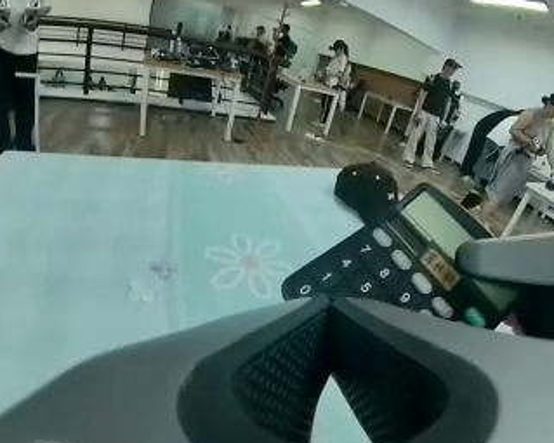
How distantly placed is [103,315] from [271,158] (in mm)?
2498

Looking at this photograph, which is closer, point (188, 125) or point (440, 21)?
point (188, 125)

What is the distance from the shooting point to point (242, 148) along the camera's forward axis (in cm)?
275.6

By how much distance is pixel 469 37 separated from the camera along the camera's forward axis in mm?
3301

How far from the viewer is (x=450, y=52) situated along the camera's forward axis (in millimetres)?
3744

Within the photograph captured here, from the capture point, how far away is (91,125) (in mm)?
2403

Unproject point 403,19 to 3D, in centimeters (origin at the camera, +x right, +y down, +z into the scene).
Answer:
(210.4, -347.6, 331.9)

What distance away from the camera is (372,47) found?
192.23 inches

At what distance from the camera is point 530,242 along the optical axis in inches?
4.50

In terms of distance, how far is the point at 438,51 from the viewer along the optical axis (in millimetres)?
3848

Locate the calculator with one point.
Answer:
[422,259]

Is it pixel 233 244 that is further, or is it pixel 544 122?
pixel 544 122

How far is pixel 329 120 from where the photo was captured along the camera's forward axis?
387.5cm

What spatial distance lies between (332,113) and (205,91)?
1.954 metres

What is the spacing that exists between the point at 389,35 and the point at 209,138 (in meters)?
4.904

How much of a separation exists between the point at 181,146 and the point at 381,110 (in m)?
4.751

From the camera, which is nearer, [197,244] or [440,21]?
[197,244]

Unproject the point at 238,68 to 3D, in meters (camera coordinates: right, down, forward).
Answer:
(-0.449, -1.557, 2.445)
